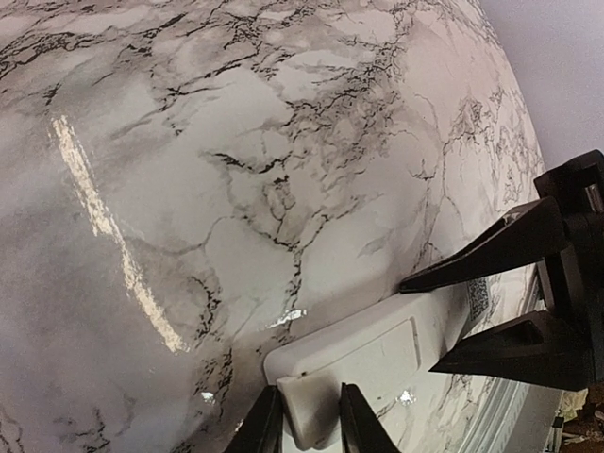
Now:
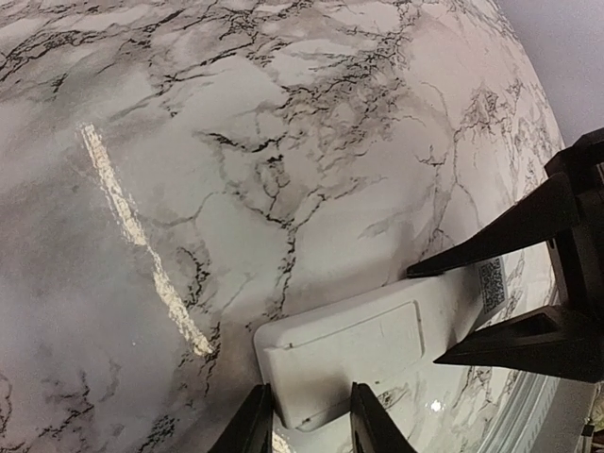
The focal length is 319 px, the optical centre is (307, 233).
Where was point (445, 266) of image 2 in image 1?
[439, 283]
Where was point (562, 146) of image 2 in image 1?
[539, 152]
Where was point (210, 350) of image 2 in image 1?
[223, 376]
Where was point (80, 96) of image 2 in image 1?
[76, 110]
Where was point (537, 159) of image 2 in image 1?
[515, 166]
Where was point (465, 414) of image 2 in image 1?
[449, 414]
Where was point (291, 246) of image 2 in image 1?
[297, 269]
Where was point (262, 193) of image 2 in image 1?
[269, 216]
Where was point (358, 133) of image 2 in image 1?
[357, 150]
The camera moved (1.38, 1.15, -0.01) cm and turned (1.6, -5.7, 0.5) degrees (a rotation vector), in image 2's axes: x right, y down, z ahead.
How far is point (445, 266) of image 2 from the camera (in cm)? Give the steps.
Same point in image 1: (439, 283)
Lens distortion: too large to triangulate
Depth by eye: about 12.2 cm
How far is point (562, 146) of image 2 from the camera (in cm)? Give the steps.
Same point in image 1: (539, 152)
Lens distortion: too large to triangulate
Depth by eye: about 41.5 cm
